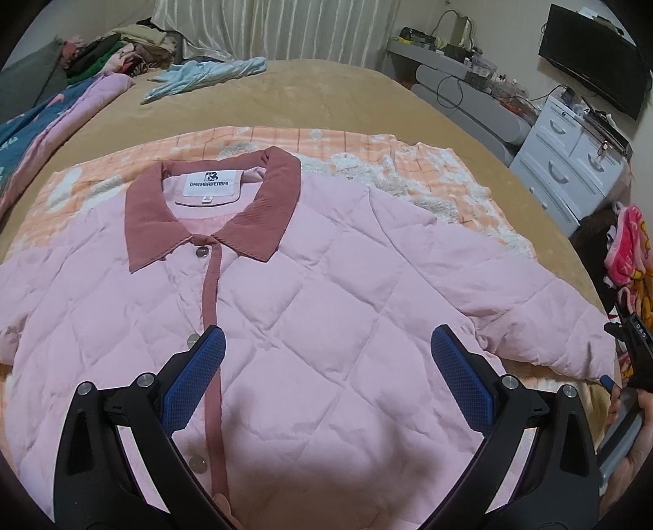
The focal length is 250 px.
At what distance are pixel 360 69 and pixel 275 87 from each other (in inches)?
28.10

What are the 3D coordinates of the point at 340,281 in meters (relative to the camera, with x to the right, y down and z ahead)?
(0.013, 0.019, 0.226)

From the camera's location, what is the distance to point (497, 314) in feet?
0.626

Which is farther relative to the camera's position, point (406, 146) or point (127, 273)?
point (406, 146)

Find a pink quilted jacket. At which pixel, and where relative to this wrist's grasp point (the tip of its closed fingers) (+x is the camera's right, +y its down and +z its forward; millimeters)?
[310, 294], offset (-13, -5, 85)

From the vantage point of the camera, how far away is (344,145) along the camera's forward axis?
398 mm

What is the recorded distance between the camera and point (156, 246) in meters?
0.217

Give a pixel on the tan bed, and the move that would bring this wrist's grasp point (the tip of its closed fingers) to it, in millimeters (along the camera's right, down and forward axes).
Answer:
(310, 94), offset (-45, -522, 494)

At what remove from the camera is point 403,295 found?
22.0cm

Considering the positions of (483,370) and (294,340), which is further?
(294,340)

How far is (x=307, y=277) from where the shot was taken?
225 mm

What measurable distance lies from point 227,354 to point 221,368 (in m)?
0.013

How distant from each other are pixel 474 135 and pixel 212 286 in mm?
1583

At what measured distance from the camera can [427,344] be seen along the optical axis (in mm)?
193

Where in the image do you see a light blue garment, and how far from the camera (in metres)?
(204, 76), 0.615 metres

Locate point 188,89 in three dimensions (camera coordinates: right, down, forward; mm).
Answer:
(-458, -570, 601)

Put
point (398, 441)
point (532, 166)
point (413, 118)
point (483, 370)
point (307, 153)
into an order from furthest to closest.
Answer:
point (532, 166) > point (413, 118) > point (307, 153) > point (398, 441) > point (483, 370)

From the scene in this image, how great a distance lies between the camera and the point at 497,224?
0.352 meters

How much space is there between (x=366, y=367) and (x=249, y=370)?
8.9 cm

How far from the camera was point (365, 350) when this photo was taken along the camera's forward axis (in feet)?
0.621
